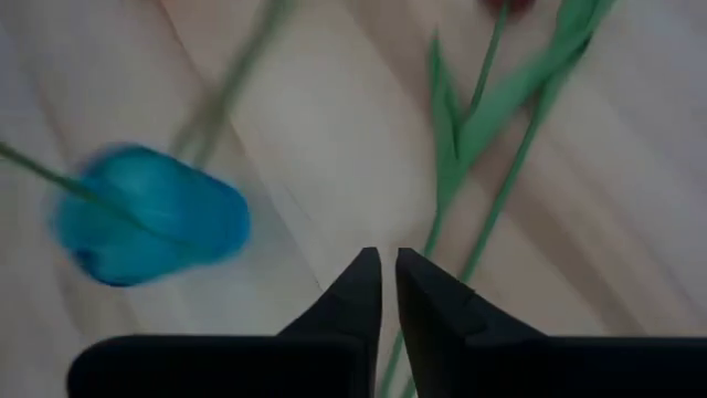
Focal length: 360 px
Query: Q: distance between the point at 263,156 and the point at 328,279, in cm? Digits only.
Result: 9.4
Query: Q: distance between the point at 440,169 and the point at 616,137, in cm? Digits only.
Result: 9.7
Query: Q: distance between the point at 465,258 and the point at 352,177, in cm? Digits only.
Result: 8.5
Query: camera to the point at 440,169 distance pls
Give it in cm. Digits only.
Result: 21.5
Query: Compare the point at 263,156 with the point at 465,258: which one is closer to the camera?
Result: point at 465,258
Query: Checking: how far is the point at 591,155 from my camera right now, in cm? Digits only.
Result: 19.9
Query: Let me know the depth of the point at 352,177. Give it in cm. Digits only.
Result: 23.0
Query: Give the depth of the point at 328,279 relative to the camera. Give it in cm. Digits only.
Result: 22.8
